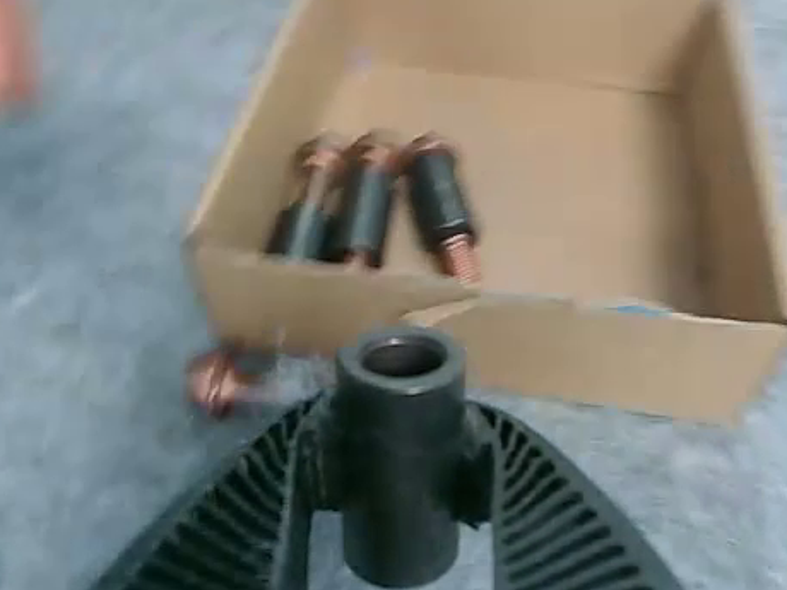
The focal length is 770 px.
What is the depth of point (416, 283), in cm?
19.2
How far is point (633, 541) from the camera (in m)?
0.09
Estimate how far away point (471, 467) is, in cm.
11.3
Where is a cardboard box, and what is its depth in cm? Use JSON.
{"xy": [591, 98], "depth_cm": 31.6}
